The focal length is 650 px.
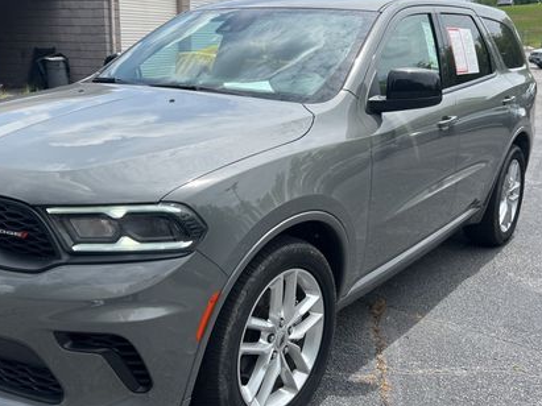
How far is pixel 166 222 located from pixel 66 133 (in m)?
0.66

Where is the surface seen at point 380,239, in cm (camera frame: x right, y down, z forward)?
(55, 18, 330)

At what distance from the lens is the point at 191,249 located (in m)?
2.14

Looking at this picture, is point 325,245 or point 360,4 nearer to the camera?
point 325,245

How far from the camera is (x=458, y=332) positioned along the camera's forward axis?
3.79m

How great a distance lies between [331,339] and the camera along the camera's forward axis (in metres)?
2.97

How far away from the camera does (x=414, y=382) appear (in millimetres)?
3215

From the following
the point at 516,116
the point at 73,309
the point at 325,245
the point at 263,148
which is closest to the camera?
the point at 73,309

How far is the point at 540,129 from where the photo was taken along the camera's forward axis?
12711 millimetres

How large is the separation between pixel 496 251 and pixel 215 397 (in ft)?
11.6

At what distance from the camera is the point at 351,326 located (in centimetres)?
383

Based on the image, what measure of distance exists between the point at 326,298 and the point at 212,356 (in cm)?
75

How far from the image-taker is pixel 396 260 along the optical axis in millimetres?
3574

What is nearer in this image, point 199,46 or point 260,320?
point 260,320

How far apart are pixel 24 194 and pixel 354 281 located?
1.66 metres

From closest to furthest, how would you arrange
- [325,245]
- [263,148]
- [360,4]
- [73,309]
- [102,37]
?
[73,309] → [263,148] → [325,245] → [360,4] → [102,37]

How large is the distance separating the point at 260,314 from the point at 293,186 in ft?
1.75

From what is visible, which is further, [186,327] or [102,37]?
[102,37]

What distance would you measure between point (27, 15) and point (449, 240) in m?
14.0

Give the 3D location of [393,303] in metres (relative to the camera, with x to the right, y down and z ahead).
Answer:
(0.78, 0.64, 4.17)

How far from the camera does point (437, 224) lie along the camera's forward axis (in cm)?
403

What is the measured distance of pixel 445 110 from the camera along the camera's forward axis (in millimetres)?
3815

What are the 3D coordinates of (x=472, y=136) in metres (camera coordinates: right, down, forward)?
(1.29, -0.43, 4.22)
